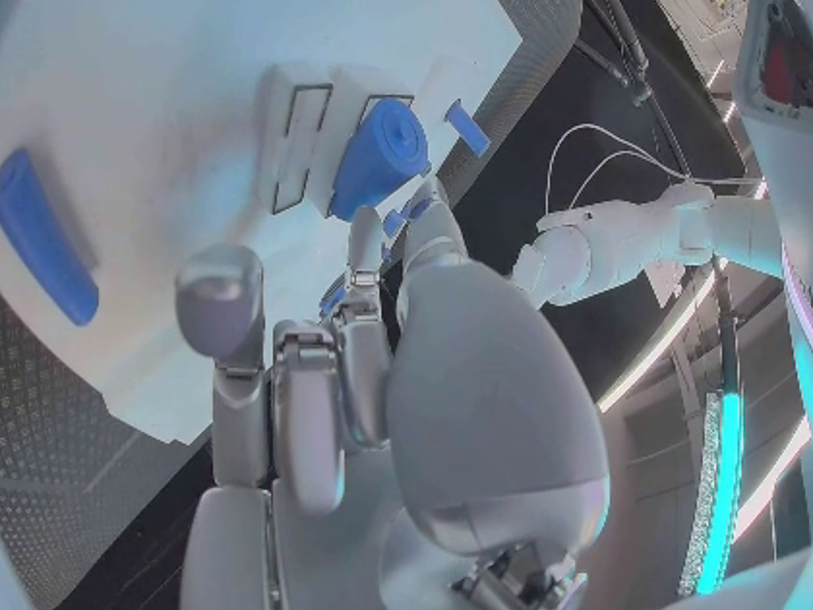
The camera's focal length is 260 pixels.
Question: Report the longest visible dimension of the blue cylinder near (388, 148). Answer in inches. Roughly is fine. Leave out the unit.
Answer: 2

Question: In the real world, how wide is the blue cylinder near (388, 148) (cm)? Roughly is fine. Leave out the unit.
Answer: 3

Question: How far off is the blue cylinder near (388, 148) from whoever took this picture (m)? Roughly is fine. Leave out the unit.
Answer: 0.11

